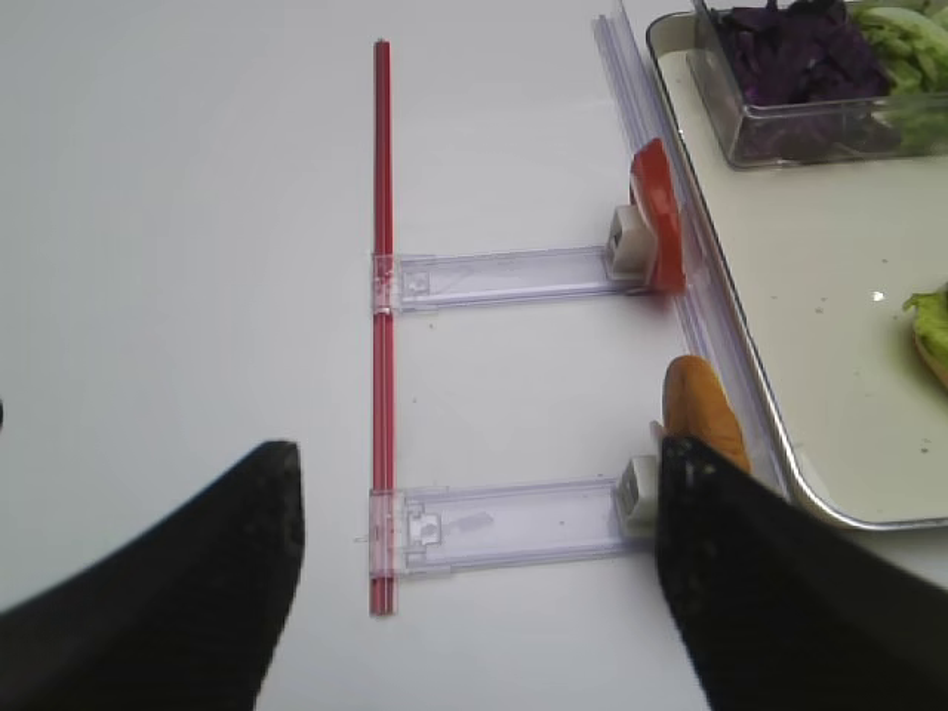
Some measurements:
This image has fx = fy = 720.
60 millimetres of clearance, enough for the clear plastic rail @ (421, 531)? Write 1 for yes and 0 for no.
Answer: 1
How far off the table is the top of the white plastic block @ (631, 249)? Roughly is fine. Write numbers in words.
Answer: forty-four millimetres
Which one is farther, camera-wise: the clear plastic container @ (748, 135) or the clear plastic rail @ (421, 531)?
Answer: the clear plastic container
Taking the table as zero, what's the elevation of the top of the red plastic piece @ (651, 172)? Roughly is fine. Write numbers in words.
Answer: fifty-nine millimetres
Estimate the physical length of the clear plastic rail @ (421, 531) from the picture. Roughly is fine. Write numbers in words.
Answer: one hundred fourteen millimetres
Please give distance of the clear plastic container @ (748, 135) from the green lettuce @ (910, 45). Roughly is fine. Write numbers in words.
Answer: one hundred thirty-four millimetres
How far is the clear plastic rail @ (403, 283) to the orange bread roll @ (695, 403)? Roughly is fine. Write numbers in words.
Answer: one hundred ninety-three millimetres
